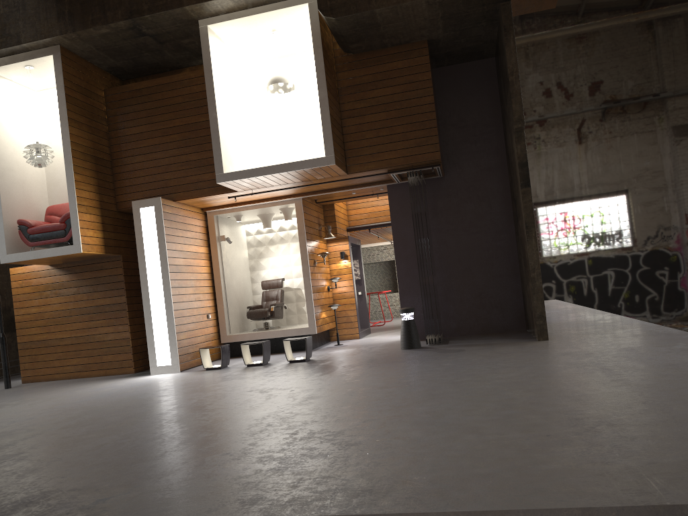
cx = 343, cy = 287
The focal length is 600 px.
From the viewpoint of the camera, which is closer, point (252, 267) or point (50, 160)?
point (50, 160)

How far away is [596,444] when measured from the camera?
3495mm

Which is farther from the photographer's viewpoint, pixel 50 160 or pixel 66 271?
pixel 66 271

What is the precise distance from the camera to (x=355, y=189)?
38.7ft

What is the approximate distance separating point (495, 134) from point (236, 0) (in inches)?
200

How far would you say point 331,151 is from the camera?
928 centimetres

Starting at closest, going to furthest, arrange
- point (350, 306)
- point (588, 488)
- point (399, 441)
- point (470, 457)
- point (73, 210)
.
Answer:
point (588, 488) → point (470, 457) → point (399, 441) → point (73, 210) → point (350, 306)

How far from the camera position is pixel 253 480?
356cm

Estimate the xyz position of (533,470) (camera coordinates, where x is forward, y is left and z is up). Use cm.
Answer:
(316, -100, -97)

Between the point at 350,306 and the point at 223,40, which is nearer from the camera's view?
the point at 223,40

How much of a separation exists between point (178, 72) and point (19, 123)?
305 cm

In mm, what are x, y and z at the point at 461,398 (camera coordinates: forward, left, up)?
(5320, -1054, -986)

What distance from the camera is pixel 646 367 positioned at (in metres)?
5.78

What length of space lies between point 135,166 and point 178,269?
214 centimetres

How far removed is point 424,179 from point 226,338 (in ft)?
16.5

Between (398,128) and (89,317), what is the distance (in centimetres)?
672

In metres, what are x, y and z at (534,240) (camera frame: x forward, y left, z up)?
(8.98, -2.88, 0.72)

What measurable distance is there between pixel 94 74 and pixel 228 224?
3793 mm

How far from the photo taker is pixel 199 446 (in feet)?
15.1

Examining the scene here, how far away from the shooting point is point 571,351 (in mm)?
7472

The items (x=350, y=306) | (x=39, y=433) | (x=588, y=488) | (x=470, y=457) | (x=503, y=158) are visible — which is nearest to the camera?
(x=588, y=488)

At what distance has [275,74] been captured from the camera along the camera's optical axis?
9.99 meters

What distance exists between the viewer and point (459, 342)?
10.0 m
